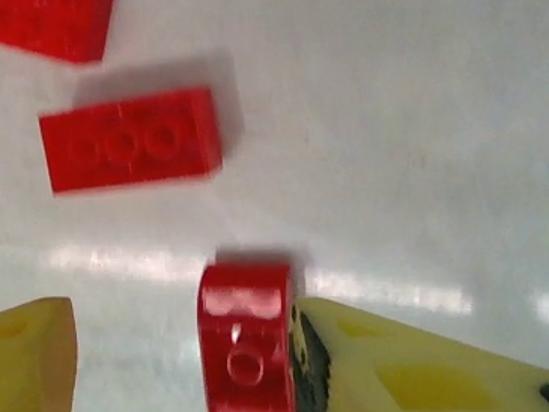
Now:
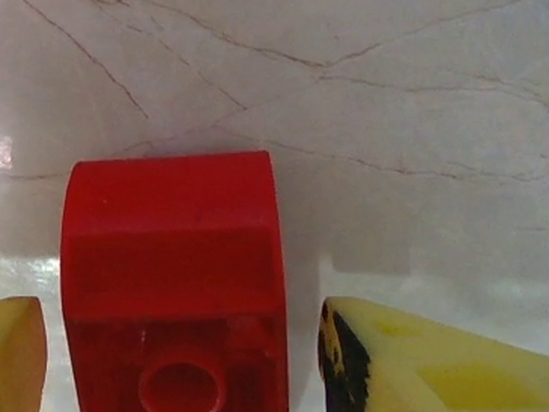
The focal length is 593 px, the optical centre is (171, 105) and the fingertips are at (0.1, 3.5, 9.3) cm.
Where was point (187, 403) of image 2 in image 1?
[247, 373]
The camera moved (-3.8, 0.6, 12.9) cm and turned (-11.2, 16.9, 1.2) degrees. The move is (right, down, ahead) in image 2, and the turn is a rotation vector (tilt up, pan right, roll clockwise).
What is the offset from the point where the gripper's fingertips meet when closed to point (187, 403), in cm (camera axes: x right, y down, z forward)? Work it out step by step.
Match in image 1: (247, 373)
Lens distortion: small
Without the rotation = (247, 373) rotated by (11.2, -16.9, -1.2) degrees = (75, 244)
Parallax in y = 244 - 403 = -159 px
Pixels from centre = 244 - 105 = 139 px
Depth = (focal length * move down - pixels from centre * move ahead) / parallax = (593 * 0.6 - 139 * 12.9) / (-159) = (355.8 - 1793.1) / (-159) = -1437.3 / (-159) = 9.0 cm
Right of the camera = (x - centre x) * depth / focal length = (187 - 171) * 9.0 / 593 = 0.2 cm
Down from the camera = (y - centre y) * depth / focal length = (403 - 105) * 9.0 / 593 = 4.5 cm
Offset = (right, down, depth) - fingertips = (0.2, 4.5, 9.0) - (0.1, 3.5, 9.3) = (0.1, 1.0, -0.3) cm
Is that point where the fingertips would close? yes
